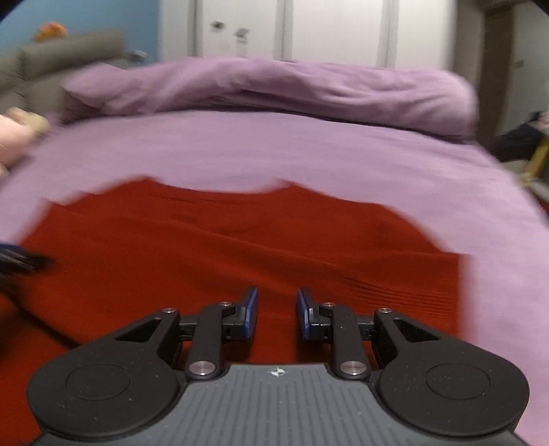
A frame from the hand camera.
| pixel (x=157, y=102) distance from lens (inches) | 27.8 |
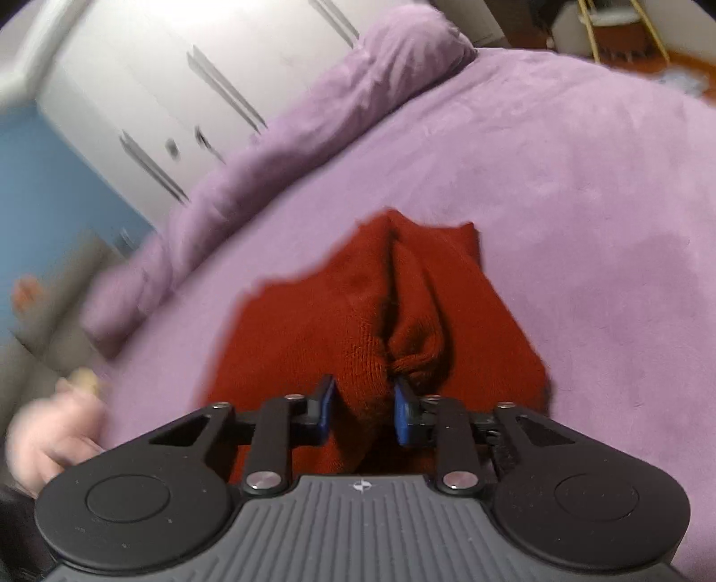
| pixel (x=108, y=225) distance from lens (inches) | 73.1 |
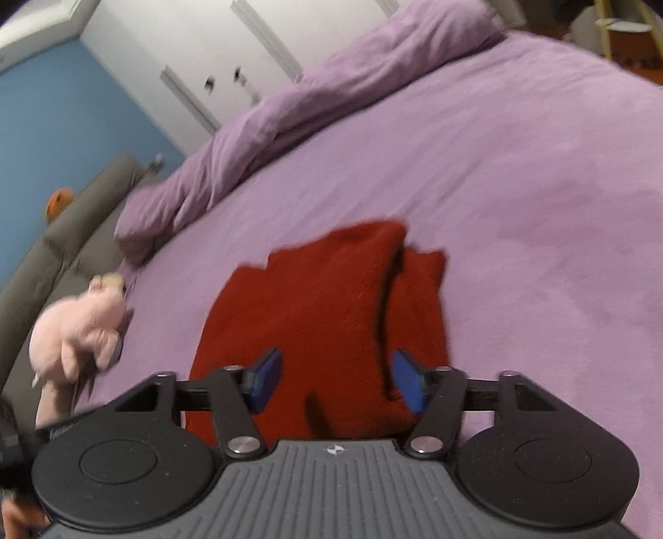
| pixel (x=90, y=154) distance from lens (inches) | 60.2 |
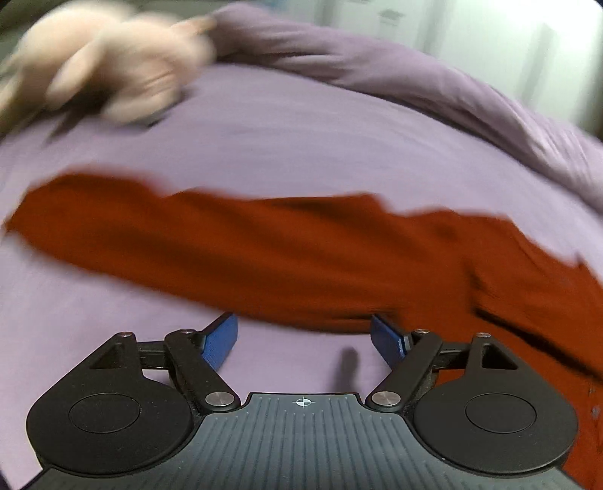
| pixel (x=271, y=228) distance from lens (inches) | 8.8 |
